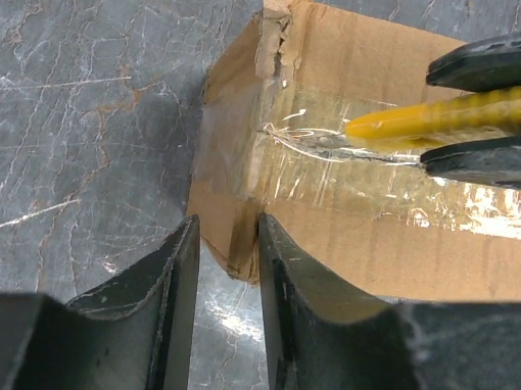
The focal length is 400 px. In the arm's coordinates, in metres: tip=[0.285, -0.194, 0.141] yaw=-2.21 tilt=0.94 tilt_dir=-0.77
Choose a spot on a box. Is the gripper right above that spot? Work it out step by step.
Box: pixel (405, 234)
Where the gripper would land: (226, 224)
Offset right in the picture ≈ 0.073 m
Offset up in the picture ≈ -0.004 m
Picture right, in the arm's axes = (cos(yaw), sin(yaw)) = (cos(-2.21), sin(-2.21)) = (-0.597, -0.803)
Picture up, in the arm's axes = (-sin(yaw), cos(yaw)) = (0.803, -0.597)
Move = offset right * picture right + offset up * picture up = 0.073 * (-0.597, -0.803) + (-0.004) * (0.803, -0.597) = (-0.047, -0.056) m
Target = tip + move = (0.285, -0.194) + (-0.047, -0.056) = (0.238, -0.250) m
Distance to move = sqrt((-0.047)^2 + (-0.056)^2) = 0.073 m
Lined up (within 0.02 m)? 0.073 >= 0.02, so no
